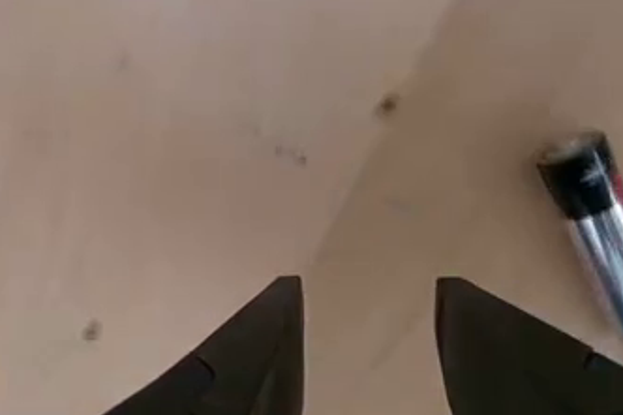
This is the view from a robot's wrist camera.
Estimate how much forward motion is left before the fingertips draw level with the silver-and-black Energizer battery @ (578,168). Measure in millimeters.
18 mm.
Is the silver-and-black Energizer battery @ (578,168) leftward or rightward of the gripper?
Right.
